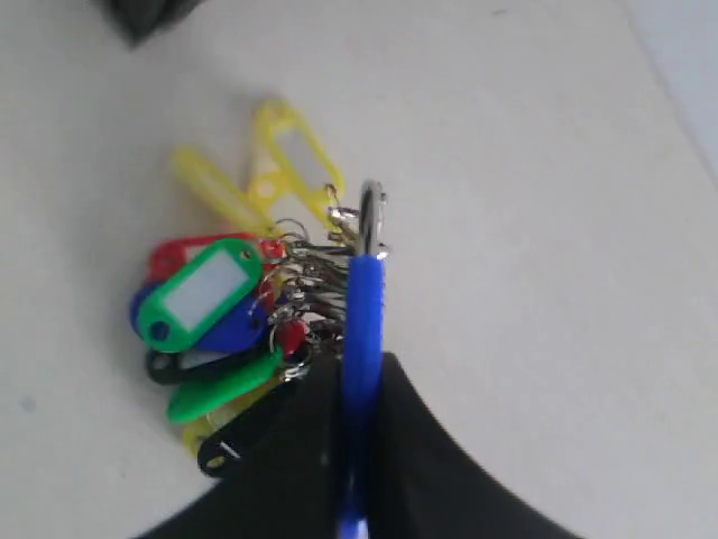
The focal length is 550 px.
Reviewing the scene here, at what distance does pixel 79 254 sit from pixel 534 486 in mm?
238

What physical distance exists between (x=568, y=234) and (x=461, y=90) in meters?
0.101

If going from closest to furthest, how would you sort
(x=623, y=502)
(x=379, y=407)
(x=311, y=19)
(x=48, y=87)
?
(x=379, y=407) → (x=48, y=87) → (x=311, y=19) → (x=623, y=502)

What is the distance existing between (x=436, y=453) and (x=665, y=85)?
34.8 centimetres

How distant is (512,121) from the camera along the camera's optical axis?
0.937 ft

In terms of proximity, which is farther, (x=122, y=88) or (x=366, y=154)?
(x=366, y=154)

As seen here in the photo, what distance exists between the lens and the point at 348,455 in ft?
0.322

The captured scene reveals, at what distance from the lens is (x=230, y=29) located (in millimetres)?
213

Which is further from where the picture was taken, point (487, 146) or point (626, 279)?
point (626, 279)

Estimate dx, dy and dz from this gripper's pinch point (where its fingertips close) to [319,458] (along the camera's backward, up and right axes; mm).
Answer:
(43, 3, -5)

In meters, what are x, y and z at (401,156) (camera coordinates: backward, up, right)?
(-0.253, 0.041, 0.020)

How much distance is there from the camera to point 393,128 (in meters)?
0.251

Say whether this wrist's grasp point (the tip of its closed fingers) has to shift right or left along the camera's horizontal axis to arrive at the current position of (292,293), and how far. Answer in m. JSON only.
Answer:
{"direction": "left", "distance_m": 0.024}

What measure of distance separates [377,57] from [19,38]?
136mm

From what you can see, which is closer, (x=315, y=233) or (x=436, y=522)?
(x=436, y=522)

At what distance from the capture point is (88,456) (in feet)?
0.627

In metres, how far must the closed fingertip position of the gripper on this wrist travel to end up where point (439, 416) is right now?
0.152

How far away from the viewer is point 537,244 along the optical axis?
293 mm

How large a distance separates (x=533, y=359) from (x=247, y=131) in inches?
7.25

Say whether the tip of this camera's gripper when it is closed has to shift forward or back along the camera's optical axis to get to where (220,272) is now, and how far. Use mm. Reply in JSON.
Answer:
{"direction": "forward", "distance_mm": 75}

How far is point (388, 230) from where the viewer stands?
249 millimetres

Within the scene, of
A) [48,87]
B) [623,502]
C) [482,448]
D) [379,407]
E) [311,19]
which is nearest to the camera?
[379,407]

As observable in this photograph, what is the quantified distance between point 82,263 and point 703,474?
1.227 ft

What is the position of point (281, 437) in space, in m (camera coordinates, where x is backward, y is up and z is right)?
(-0.083, -0.028, -0.011)

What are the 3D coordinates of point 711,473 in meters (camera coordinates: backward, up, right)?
(-0.352, -0.143, 0.224)

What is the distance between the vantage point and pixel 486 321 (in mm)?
275

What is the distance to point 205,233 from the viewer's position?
0.210m
